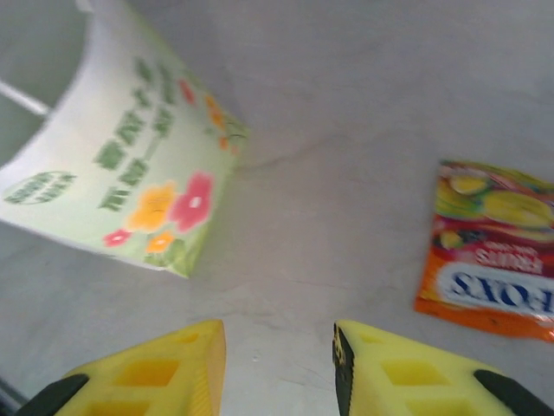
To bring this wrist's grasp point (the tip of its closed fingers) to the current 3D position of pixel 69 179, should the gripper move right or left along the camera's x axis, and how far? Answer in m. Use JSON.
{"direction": "left", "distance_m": 0.129}

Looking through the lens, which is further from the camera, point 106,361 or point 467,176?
point 467,176

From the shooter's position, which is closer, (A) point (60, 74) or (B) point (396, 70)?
(A) point (60, 74)

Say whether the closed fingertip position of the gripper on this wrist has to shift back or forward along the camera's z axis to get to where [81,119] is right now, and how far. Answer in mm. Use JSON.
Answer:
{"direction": "forward", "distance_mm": 104}

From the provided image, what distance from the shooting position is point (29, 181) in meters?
0.195

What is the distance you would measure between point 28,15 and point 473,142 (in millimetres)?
453

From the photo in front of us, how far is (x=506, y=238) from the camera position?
0.957 ft

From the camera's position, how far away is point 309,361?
34.1 centimetres

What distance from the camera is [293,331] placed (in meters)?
0.355

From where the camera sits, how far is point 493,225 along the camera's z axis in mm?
300

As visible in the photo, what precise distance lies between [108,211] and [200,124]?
4.58 inches

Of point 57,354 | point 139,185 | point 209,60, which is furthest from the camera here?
point 209,60

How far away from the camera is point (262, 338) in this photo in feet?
1.191

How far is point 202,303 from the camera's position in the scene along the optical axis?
0.397 m

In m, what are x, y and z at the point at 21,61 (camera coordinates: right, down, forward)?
(-0.236, -0.138, 0.316)

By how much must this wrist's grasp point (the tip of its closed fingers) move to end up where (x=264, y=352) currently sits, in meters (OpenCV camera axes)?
(-0.010, 0.116, 0.265)

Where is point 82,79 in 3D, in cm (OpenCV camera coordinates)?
(-10.7, -7.3, 18.9)

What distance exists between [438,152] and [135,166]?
307mm

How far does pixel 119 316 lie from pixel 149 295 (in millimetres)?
48

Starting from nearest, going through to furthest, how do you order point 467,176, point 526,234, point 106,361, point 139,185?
1. point 106,361
2. point 139,185
3. point 526,234
4. point 467,176

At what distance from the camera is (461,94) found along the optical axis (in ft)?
1.253

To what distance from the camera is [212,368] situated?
79mm

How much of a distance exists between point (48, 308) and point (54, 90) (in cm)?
29.7

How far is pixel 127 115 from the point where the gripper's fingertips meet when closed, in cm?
19.2

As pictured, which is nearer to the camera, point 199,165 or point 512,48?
point 199,165

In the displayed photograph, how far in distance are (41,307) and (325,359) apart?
0.398 m

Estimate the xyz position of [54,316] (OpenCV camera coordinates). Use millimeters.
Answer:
(-297, 146, 457)
